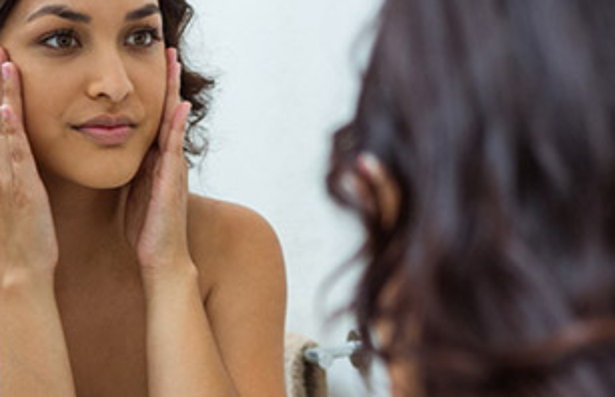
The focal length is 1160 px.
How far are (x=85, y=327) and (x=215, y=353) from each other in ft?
0.35

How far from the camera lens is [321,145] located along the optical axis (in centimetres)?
98

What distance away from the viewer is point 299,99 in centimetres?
97

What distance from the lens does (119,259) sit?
95 centimetres

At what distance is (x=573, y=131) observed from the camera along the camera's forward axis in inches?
18.8

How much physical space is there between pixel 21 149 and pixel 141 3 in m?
0.15

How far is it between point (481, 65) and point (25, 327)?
1.75 ft

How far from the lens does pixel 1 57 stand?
897mm

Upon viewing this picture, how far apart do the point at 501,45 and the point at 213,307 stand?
53cm

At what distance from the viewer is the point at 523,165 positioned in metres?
0.49

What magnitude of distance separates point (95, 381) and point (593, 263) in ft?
1.81

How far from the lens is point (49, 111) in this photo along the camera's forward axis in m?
0.92

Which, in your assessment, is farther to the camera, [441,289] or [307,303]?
[307,303]

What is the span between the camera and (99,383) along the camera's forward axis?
94 cm

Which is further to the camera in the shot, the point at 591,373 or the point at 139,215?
the point at 139,215

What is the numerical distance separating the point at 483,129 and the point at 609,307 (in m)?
0.09

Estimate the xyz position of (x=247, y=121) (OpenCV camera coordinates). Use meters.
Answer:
(-0.05, -0.06, 0.96)

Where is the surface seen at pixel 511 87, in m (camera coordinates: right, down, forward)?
(0.09, -0.05, 0.49)

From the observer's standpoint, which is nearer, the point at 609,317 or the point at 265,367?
the point at 609,317

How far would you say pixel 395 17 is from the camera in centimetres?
53

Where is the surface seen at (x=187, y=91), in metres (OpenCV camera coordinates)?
(-0.10, -0.09, 0.95)
